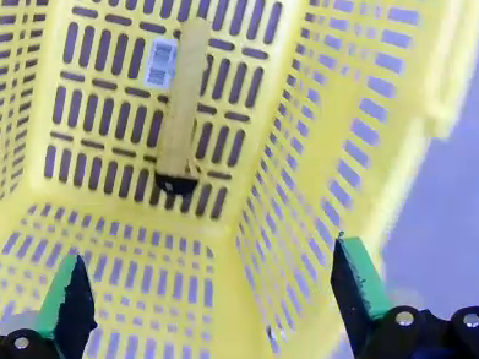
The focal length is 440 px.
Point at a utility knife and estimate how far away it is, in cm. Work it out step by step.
Location: (183, 105)
Edges: (176, 193), (189, 18)
Apparent span = √((189 - 176)² + (193 - 18)²) = 175 px
Actual span ≈ 14.0 cm
Distance = focal length · actual span / apparent span = 440 · 14.0 / 175 = 35.2 cm
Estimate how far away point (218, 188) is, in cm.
37.6
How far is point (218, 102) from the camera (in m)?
0.35
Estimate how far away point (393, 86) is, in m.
0.19
